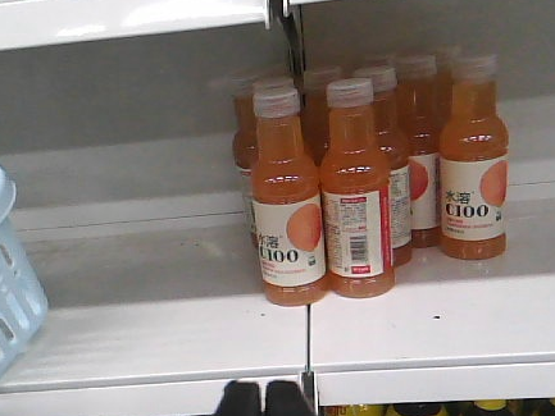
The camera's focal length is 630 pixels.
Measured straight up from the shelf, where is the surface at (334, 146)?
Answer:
It's 0.143 m up.
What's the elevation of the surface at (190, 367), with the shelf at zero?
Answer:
Its height is 0.000 m.
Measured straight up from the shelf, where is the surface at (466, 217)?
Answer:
Its height is 0.045 m.
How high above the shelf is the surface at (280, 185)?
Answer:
Its height is 0.119 m.
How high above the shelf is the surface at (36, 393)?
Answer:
It's 0.000 m up.
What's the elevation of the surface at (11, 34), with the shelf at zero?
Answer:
Its height is 0.273 m.
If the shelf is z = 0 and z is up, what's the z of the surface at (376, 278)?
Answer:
Its height is 0.019 m.
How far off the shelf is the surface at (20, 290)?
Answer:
It's 0.066 m up.
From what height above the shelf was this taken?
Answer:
The camera is at 0.291 m.
